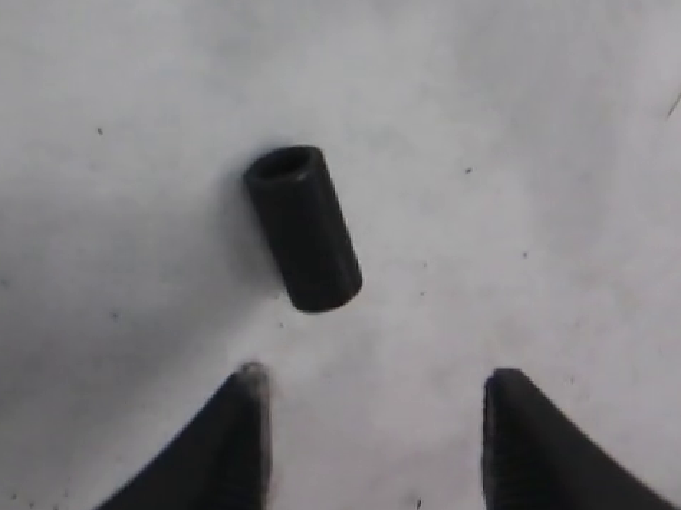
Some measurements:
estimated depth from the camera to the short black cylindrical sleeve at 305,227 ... 14.6 cm
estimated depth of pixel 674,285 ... 24.9 cm
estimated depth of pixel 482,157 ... 18.5 cm
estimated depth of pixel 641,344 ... 25.5 cm
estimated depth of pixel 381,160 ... 17.1 cm
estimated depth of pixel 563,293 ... 22.4 cm
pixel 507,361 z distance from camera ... 22.6 cm
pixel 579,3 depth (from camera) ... 17.8 cm
